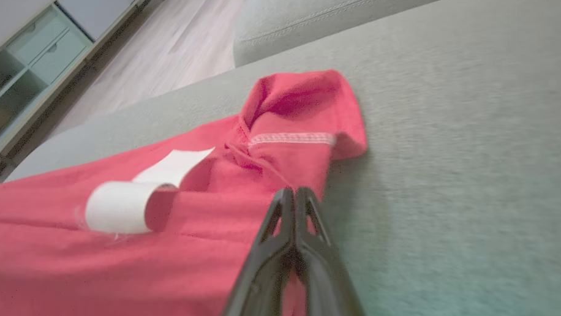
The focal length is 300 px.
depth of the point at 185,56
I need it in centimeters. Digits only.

159.0

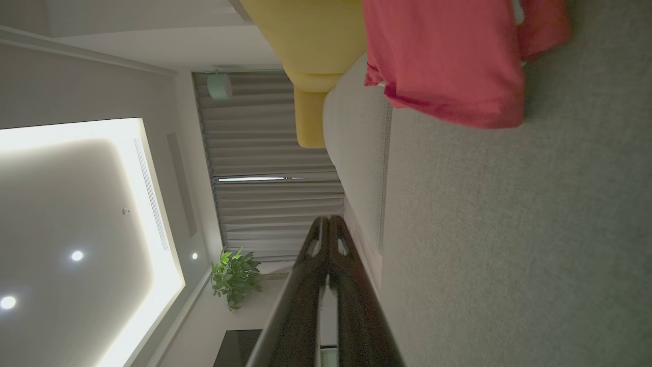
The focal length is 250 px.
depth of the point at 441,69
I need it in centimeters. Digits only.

15.6

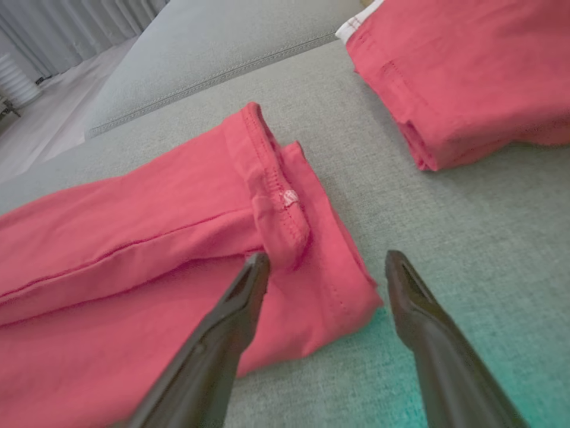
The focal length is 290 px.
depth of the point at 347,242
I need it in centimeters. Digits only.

10.8

